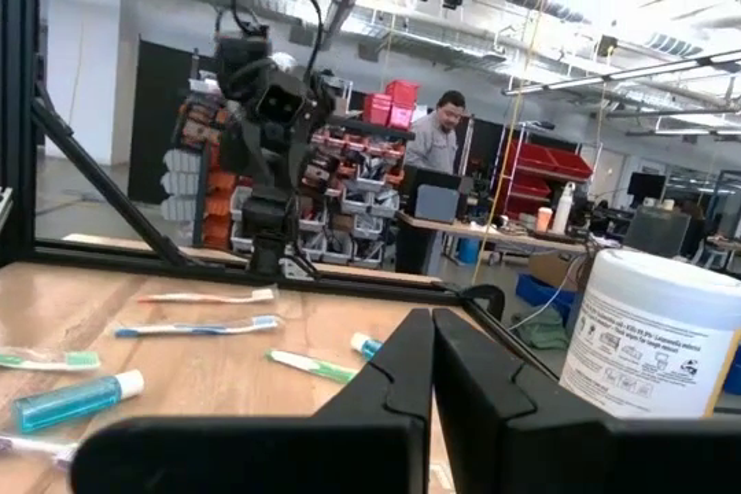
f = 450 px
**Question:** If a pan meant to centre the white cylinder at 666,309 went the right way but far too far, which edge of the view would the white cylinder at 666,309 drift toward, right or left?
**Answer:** left

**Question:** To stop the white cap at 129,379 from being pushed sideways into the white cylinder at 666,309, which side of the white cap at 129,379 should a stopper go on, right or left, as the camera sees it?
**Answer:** right

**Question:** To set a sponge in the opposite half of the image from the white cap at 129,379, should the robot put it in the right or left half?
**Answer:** right

